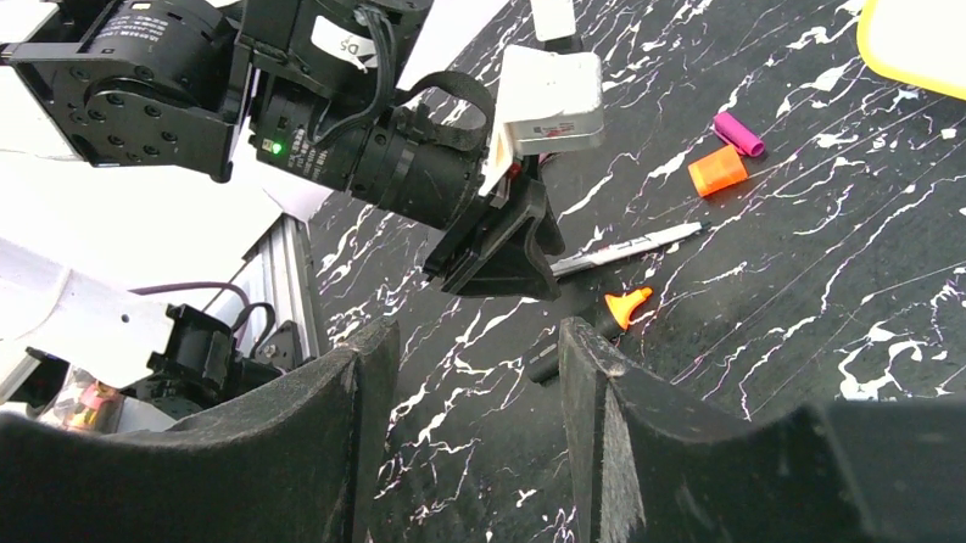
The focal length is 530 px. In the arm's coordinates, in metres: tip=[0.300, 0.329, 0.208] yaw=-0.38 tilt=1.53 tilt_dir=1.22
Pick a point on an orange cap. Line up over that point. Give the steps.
Orange cap: at (718, 171)
Where the gripper would land: (704, 476)
Offset right in the picture: about 0.059 m
Offset up in the picture: about 0.172 m
Picture right, in the arm's axes = (cos(yaw), sin(yaw)) = (cos(-0.38), sin(-0.38)) = (0.929, -0.371)
Picture up, in the arm's axes = (-sin(yaw), cos(yaw)) = (0.371, 0.929)
Move = offset right * picture right + offset up * picture up = 0.059 * (0.929, -0.371) + 0.172 * (0.371, 0.929) = (0.119, 0.138) m
Target = tip + move = (0.300, 0.329) + (0.119, 0.138) = (0.419, 0.467) m
Distance to move = sqrt(0.119^2 + 0.138^2) = 0.182 m
Lined up before moving (within 0.02 m)? 0.182 >= 0.02, so no
